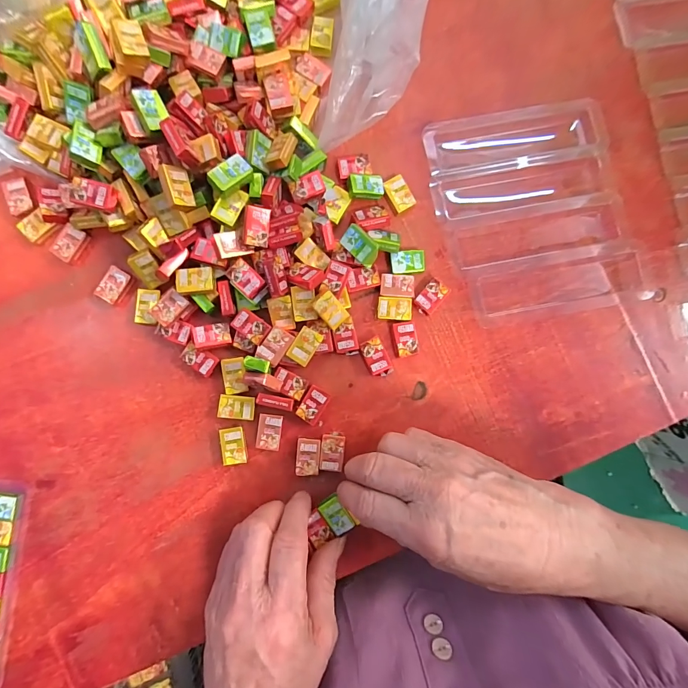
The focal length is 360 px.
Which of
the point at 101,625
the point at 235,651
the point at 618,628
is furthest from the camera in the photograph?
the point at 101,625

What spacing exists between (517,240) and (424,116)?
0.121 metres

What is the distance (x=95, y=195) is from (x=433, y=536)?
286 millimetres

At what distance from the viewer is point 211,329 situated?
0.257 m

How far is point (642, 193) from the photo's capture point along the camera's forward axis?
0.303m

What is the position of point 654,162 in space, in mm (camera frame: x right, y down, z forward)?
(242, -141, 306)

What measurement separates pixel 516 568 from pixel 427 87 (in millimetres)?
338

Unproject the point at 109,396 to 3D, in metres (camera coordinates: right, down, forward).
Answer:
(-0.172, 0.039, 0.257)

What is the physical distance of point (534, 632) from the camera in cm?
21.4

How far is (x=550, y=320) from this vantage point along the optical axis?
289 millimetres

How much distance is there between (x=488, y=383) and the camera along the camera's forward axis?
0.281m

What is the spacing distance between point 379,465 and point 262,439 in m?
0.089

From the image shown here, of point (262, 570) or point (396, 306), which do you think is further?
point (396, 306)

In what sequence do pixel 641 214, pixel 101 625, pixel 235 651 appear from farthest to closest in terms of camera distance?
pixel 641 214
pixel 101 625
pixel 235 651

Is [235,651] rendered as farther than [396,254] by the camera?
No

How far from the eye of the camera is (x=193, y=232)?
24.7cm

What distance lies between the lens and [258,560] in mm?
204

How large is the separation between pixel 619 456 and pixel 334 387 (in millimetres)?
1078

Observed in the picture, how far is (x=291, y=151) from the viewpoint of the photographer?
0.848 ft

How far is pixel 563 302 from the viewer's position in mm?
289

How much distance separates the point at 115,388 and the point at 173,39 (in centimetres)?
24.3

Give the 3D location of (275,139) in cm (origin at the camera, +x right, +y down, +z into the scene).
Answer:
(-5.0, -14.6, 26.8)

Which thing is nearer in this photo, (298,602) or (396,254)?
(298,602)
